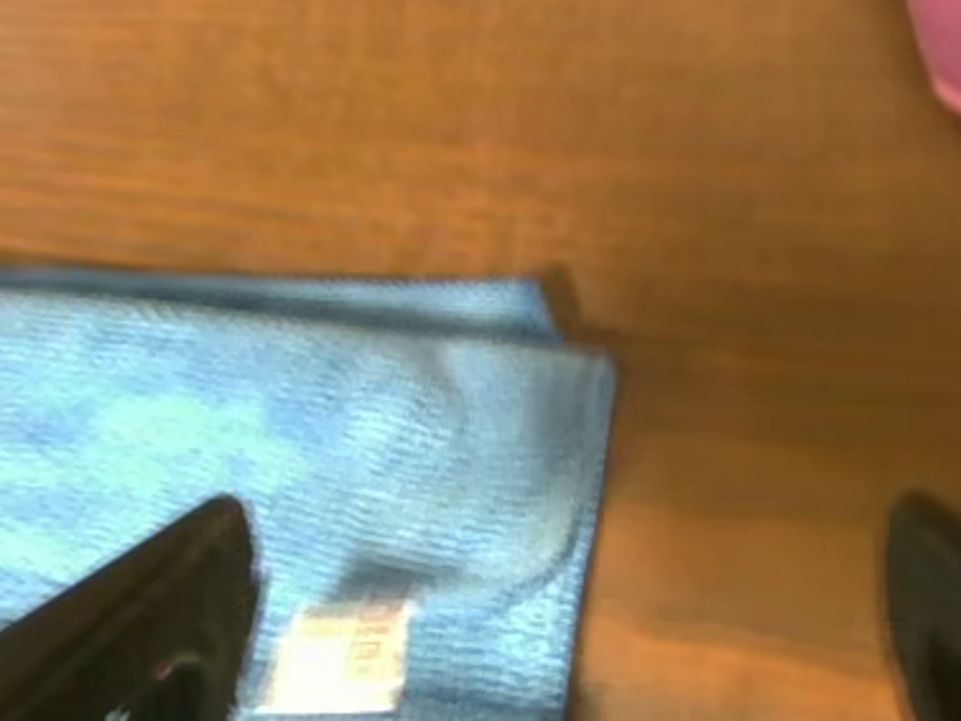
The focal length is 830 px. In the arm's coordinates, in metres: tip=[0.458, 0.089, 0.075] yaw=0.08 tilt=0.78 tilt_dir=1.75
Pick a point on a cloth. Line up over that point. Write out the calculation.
Cloth: pixel (6, 414)
Where the gripper would land: (595, 563)
Gap right in the picture ~ -0.130 m
Gap up in the picture ~ 0.029 m
Picture right, in the arm's axes = (cos(yaw), sin(yaw)) = (cos(0.08), sin(0.08)) = (0.997, 0.080)
Picture up, in the arm's axes = (-sin(yaw), cos(yaw)) = (-0.080, 0.997)
Move = gap right * picture right + gap up * picture up = -0.130 * (0.997, 0.080) + 0.029 * (-0.080, 0.997) = (-0.132, 0.019) m
New position = tip + move = (0.458, 0.089) + (-0.132, 0.019) = (0.326, 0.108) m
Length of the move = sqrt((-0.132)**2 + 0.019**2) = 0.133 m
Lined up before the move (within 0.02 m)? 0.133 >= 0.02, so no
